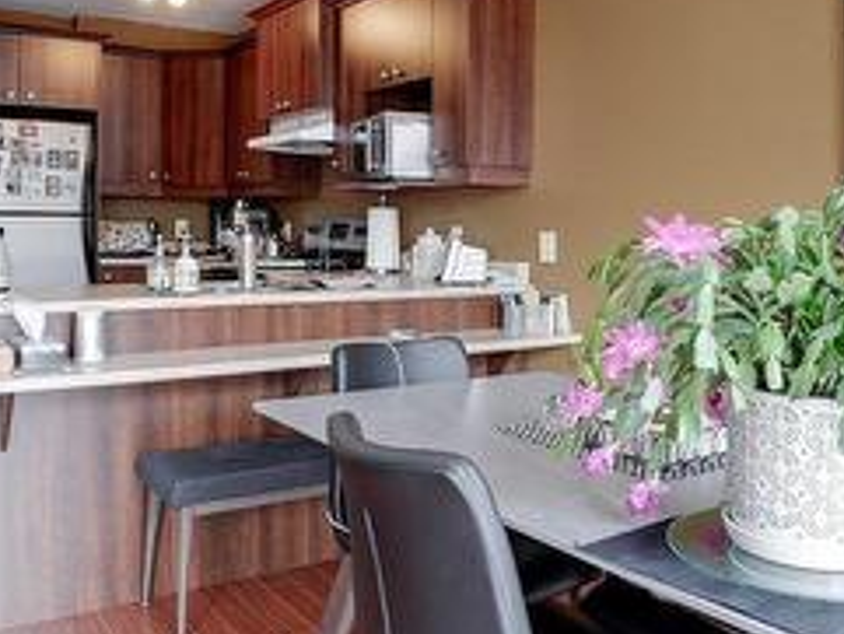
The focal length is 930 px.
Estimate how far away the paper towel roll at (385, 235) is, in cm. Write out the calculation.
Edges: (383, 204), (382, 273)
Actual size ≈ 32.9 cm
Size in the image = √((383 - 382)² + (273 - 204)²) = 69 px
Depth = focal length × actual size / size in the image = 930 × 32.9 / 69 = 443.4 cm
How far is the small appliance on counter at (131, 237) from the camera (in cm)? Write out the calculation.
Edges: (97, 236), (157, 236)
Actual size ≈ 38.5 cm
Size in the image = 157 - 97 = 60 px
Depth = focal length × actual size / size in the image = 930 × 38.5 / 60 = 596.8 cm
